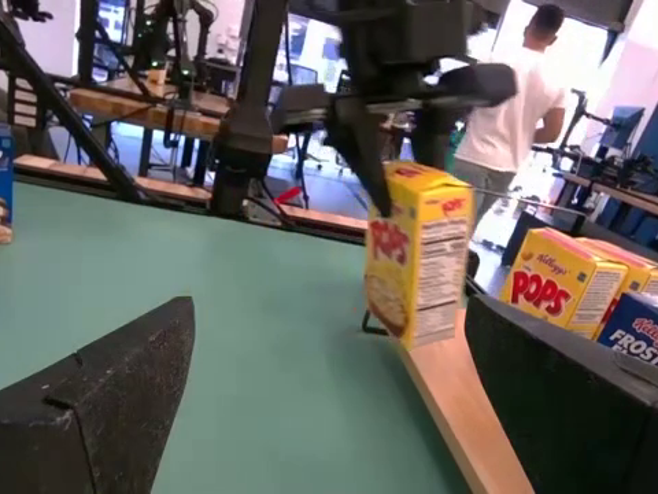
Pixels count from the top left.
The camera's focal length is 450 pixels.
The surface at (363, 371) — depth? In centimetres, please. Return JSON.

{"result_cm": 47.7}

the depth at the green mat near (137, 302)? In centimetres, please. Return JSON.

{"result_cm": 48.0}

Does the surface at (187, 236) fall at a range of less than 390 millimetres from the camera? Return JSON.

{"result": false}

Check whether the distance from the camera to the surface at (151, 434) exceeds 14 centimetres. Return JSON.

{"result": false}

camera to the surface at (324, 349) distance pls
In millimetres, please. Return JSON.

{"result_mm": 498}

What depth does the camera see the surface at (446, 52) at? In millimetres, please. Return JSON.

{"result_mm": 313}

